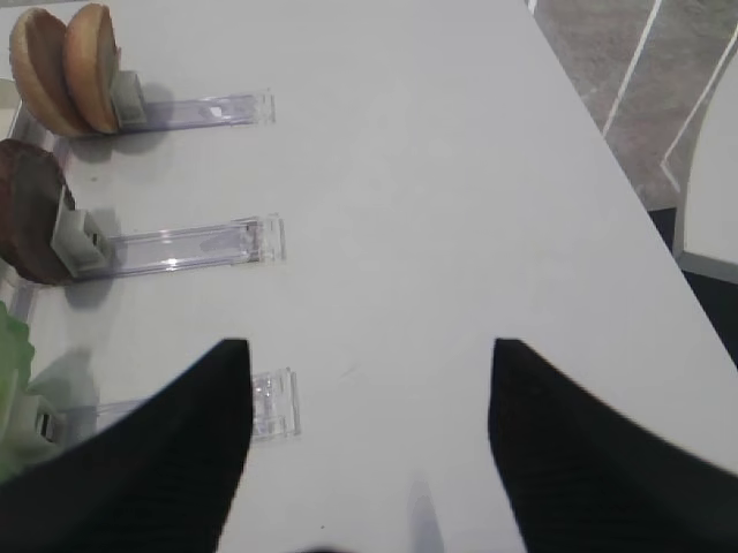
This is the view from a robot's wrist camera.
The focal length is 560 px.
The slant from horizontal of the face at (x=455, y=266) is 0 deg.
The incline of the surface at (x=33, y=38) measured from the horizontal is 67 deg.
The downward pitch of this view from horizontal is 56 deg.
